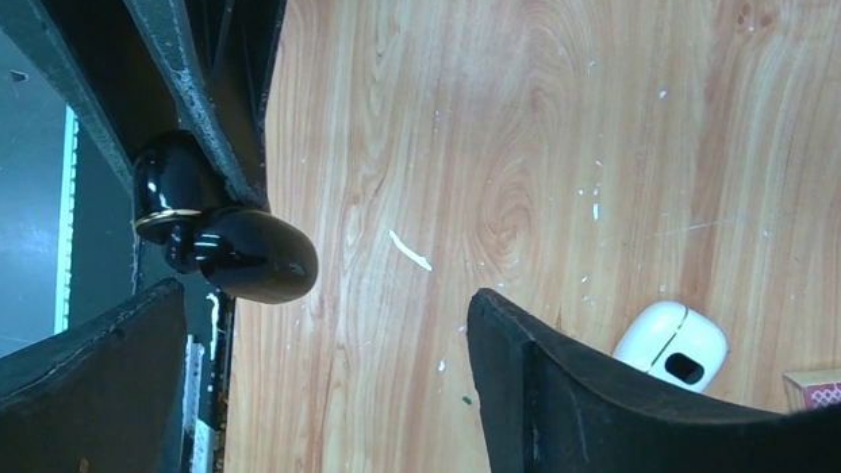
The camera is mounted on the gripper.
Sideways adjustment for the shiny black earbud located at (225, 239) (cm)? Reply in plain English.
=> The lateral move that lines the hand up with the shiny black earbud located at (225, 239) is 2.5 centimetres left.
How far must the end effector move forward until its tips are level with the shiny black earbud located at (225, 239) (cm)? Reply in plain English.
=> Depth-wise, along the approach, the shiny black earbud located at (225, 239) lies in front of the fingers by 0.8 centimetres.
